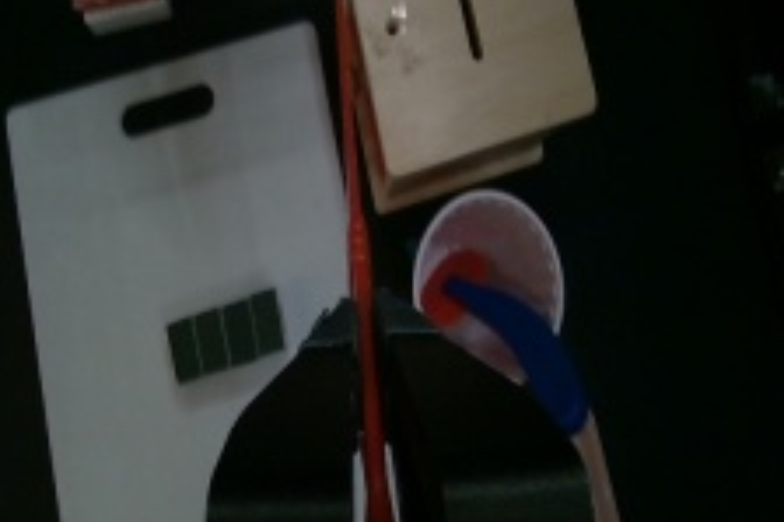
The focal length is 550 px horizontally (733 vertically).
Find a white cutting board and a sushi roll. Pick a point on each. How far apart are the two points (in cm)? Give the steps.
White cutting board: pixel (99, 513), depth: about 45.2 cm
Sushi roll: pixel (229, 341), depth: about 45.8 cm
Difference across the image: about 15.1 cm
Depth difference = 45.8 - 45.2 = 0.6 cm
Straight-line distance = sqrt(difference across the image^2 + depth difference^2) = sqrt(15.1^2 + 0.6^2) = 15.1 cm
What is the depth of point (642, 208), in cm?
48.3
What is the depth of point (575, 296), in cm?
47.6
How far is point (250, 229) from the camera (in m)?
0.472
